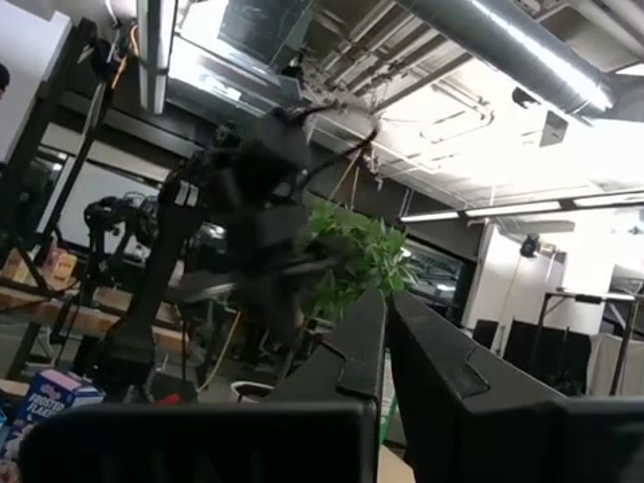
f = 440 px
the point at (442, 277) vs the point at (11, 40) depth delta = 1.30 m
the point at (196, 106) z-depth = 4.58 m
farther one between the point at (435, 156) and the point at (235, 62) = the point at (435, 156)
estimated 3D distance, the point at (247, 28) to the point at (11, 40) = 1.95 m
